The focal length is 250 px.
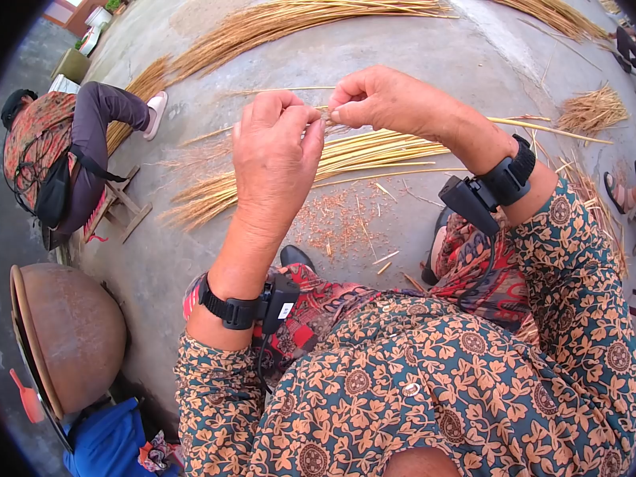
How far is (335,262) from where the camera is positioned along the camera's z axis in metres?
0.700

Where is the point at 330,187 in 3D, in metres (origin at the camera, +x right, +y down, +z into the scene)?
(0.035, -0.145, 0.694)

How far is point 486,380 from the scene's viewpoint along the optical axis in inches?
4.99

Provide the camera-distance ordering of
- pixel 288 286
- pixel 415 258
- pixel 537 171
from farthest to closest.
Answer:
pixel 415 258 > pixel 288 286 > pixel 537 171

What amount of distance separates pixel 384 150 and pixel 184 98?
0.833 meters

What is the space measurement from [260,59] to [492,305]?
3.310 ft

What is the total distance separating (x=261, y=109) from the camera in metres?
0.180

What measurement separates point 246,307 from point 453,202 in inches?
8.88

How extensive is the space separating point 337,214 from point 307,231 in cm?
10.0

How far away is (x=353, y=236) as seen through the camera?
68.6cm

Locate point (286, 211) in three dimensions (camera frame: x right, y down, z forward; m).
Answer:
(-0.026, -0.023, 0.202)

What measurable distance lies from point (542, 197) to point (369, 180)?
0.549 meters

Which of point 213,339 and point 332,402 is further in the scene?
point 213,339

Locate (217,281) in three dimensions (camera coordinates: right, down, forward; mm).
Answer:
(-96, 40, 217)

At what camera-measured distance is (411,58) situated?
640mm

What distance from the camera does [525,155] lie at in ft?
0.464

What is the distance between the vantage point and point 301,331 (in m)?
0.359

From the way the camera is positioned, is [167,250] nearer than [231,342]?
No

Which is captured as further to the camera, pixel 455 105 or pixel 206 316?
pixel 206 316

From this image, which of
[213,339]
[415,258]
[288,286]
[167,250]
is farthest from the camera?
[167,250]

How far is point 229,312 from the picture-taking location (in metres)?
0.219

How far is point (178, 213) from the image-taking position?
0.744m

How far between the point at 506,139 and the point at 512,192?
0.151 ft
